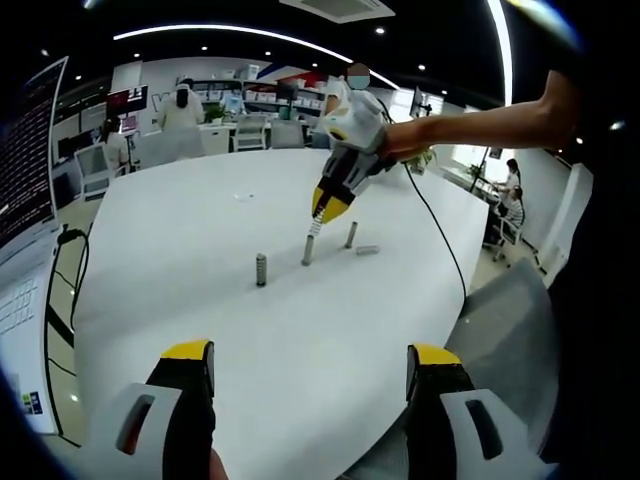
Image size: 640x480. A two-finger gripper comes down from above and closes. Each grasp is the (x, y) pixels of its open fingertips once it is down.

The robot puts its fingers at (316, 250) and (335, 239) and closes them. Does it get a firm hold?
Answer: No

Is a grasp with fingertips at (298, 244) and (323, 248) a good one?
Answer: No

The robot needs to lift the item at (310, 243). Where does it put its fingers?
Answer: [[301, 234], [324, 238]]

